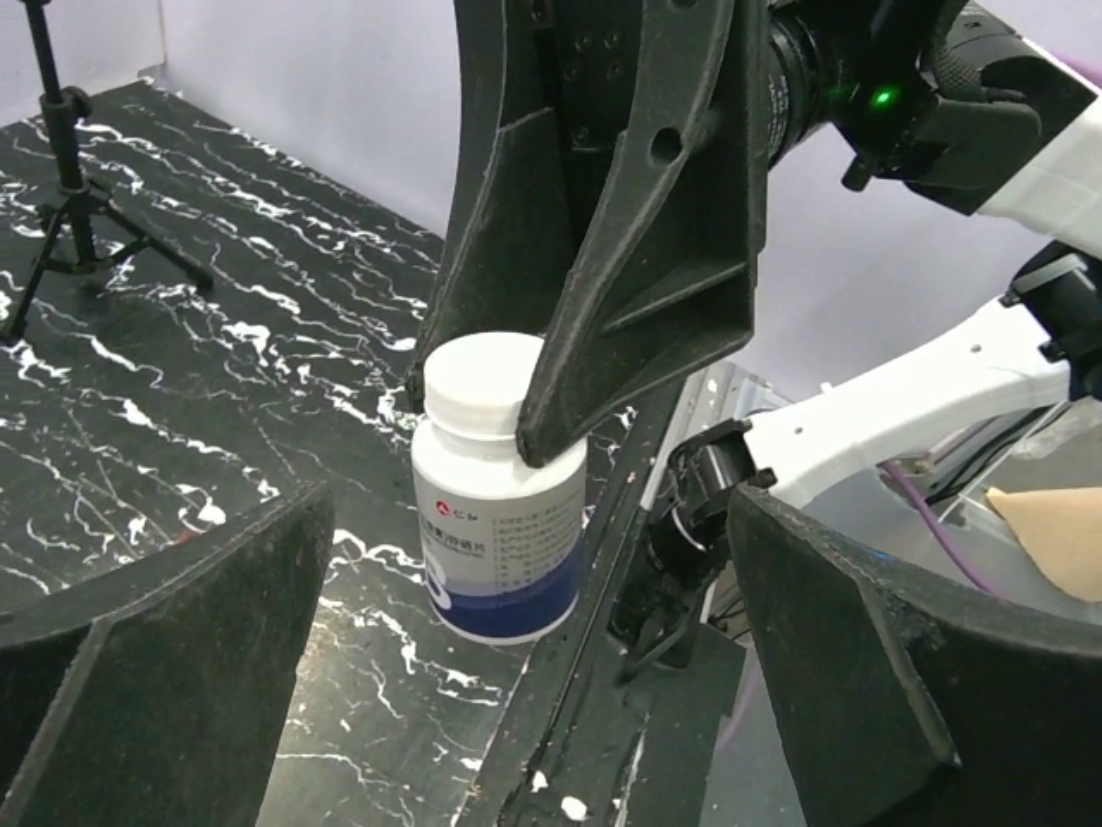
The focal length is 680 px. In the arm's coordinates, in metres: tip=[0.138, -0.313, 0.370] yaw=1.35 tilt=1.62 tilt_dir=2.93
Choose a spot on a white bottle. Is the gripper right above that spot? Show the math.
White bottle: pixel (500, 517)
Going straight down, the gripper lands: below the picture
Offset right in the picture ≈ 0.002 m
Offset up in the picture ≈ 0.015 m
Picture right, in the arm's axes = (cos(yaw), sin(yaw)) = (cos(1.35), sin(1.35)) = (0.219, 0.976)
Picture up, in the arm's axes = (-sin(yaw), cos(yaw)) = (-0.976, 0.219)
Move = offset right · picture right + offset up · picture up = 0.002 · (0.219, 0.976) + 0.015 · (-0.976, 0.219) = (-0.014, 0.005) m
Goal = tip + move = (0.138, -0.313) + (-0.014, 0.005) = (0.124, -0.308) m
Distance to move = √((-0.014)² + 0.005²) = 0.015 m
Lined up (within 0.02 m)? 0.015 < 0.02, so yes
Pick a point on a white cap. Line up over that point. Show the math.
White cap: pixel (476, 374)
Going straight down, the gripper lands: below the picture
Offset right in the picture ≈ -0.014 m
Offset up in the picture ≈ 0.039 m
Picture right, in the arm's axes = (cos(yaw), sin(yaw)) = (cos(1.35), sin(1.35)) = (0.219, 0.976)
Picture up, in the arm's axes = (-sin(yaw), cos(yaw)) = (-0.976, 0.219)
Move = offset right · picture right + offset up · picture up = -0.014 · (0.219, 0.976) + 0.039 · (-0.976, 0.219) = (-0.041, -0.005) m
Goal = tip + move = (0.138, -0.313) + (-0.041, -0.005) = (0.097, -0.318) m
Distance to move = √((-0.041)² + (-0.005)²) = 0.041 m
Already lined up (within 0.02 m)? 0.041 ≥ 0.02, so no
